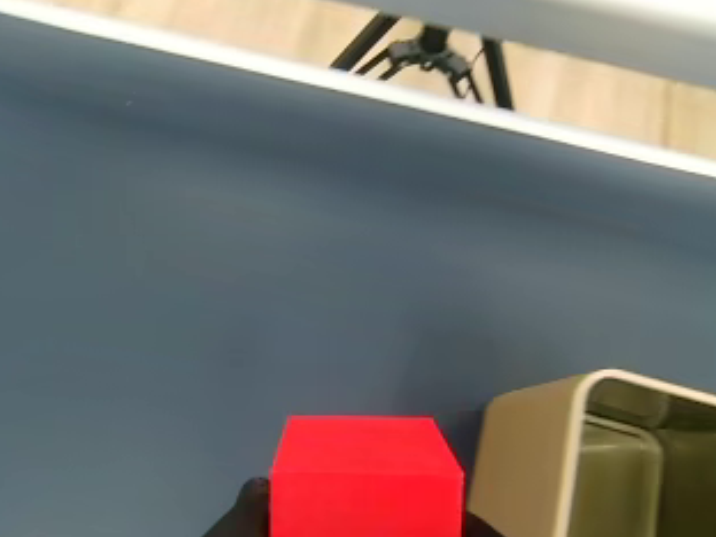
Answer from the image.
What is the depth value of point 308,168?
24.8 cm

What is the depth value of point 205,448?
22.6 cm

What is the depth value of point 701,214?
25.9 cm

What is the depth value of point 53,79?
24.6 cm

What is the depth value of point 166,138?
24.5 cm

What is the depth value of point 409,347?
24.0 cm

